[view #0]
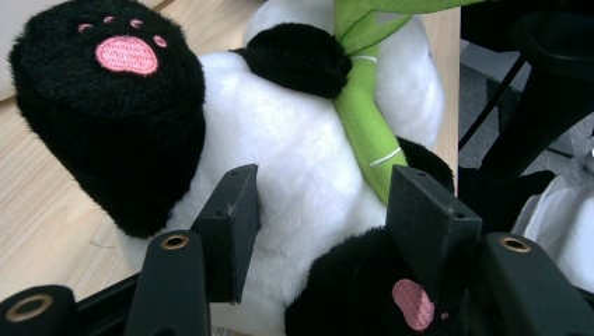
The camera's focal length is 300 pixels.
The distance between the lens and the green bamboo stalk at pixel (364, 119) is 12.6 cm.
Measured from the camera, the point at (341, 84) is 12.8 cm away.
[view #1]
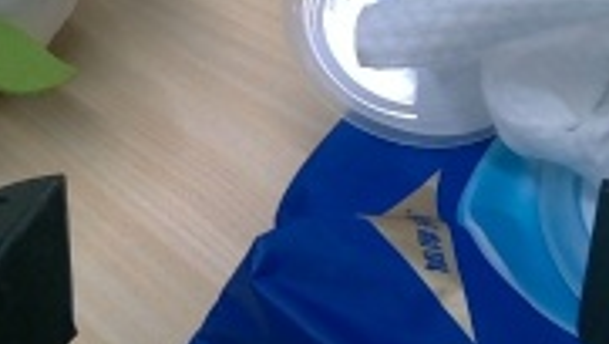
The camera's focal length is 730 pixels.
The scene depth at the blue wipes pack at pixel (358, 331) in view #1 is 11.8 cm.
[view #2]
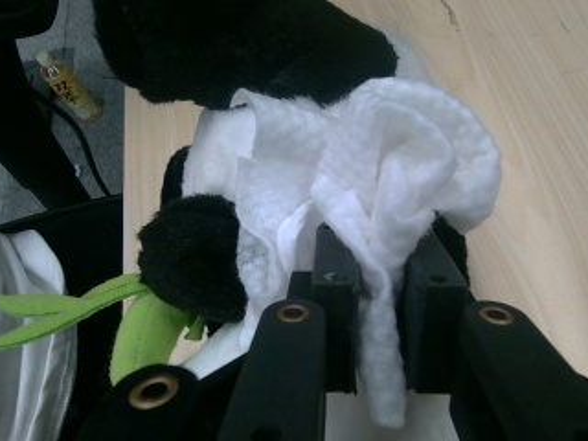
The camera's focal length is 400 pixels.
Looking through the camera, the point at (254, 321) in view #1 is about 12.4 cm away.
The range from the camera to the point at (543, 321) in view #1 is 13.3 cm.
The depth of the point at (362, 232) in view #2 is 8.9 cm.
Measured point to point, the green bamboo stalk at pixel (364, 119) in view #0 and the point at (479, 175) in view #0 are 33.8 cm apart.
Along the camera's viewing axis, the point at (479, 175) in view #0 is 39.0 cm out.
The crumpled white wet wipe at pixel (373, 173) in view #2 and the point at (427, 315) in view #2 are 3.3 cm apart.
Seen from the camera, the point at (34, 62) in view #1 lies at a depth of 18.6 cm.
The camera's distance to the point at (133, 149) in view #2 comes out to 28.4 cm.
